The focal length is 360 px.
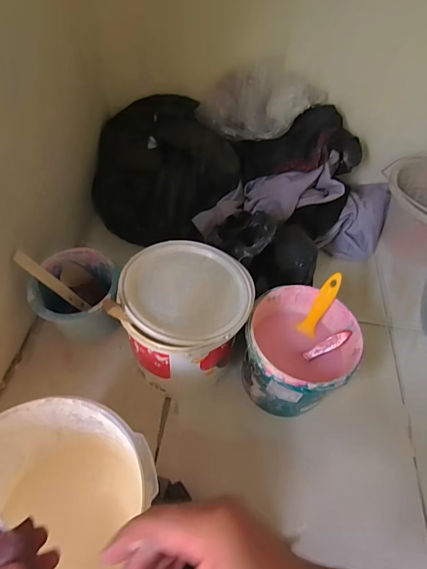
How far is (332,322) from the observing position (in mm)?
570

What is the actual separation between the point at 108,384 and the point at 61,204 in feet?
1.083

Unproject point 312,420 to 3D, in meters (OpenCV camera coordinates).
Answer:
(0.160, 0.221, 0.585)

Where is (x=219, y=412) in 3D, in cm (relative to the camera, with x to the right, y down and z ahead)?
(1.0, 20.5, 57.8)

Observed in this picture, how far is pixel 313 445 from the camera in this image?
0.566m

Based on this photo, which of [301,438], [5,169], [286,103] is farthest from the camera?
[286,103]

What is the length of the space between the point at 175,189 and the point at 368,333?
1.502 ft

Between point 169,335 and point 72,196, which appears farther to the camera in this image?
point 72,196

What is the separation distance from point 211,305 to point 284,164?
390 millimetres

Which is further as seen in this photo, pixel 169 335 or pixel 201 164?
pixel 201 164

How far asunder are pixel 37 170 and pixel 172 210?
0.248 m

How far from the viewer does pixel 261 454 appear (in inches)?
21.55

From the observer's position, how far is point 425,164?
77.0 cm

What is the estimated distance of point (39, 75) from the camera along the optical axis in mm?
546

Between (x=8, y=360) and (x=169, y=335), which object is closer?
(x=169, y=335)

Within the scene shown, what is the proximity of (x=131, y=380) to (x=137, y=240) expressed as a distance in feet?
0.918

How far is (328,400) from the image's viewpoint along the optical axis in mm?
605

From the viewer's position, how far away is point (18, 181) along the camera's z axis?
538 mm

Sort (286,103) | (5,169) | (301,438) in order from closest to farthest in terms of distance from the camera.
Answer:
(5,169) < (301,438) < (286,103)

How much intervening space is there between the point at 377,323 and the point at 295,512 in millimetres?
365

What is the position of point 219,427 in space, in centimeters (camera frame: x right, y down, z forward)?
(0.9, 22.4, 56.7)

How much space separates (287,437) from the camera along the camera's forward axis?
564 mm

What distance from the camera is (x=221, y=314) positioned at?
18.30 inches
